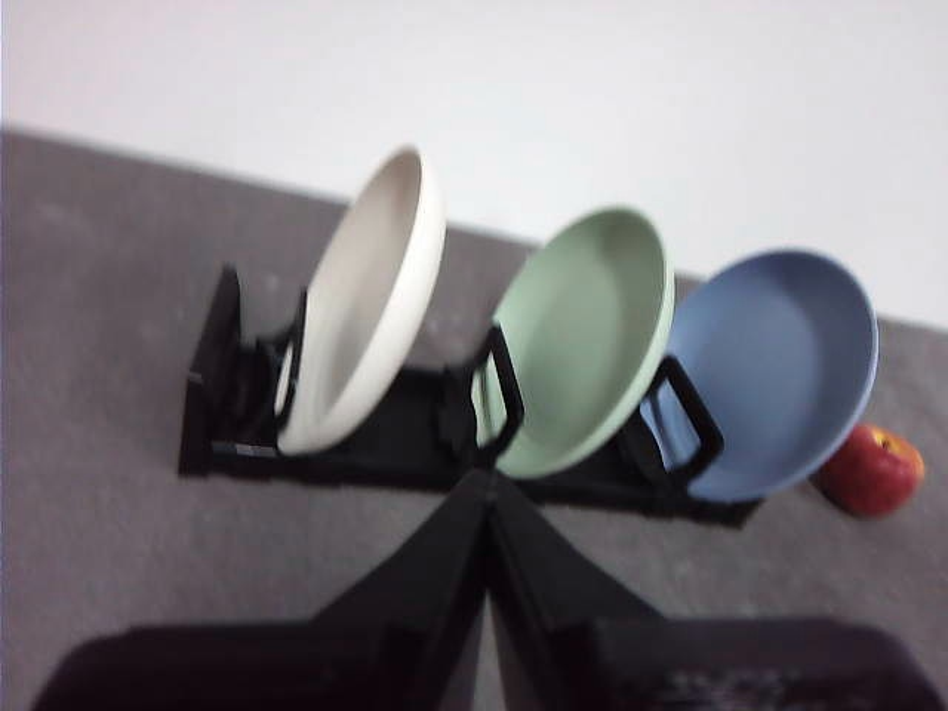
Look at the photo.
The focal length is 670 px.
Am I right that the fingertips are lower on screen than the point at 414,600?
No
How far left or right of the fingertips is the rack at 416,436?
Left 5.0 cm
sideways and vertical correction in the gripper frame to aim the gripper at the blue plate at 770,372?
Right 21.3 cm, then down 11.7 cm
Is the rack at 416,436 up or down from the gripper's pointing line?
Down
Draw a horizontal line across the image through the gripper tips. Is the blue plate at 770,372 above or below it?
Above
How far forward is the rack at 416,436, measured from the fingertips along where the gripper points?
32.6 cm
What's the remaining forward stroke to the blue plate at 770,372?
36.4 cm
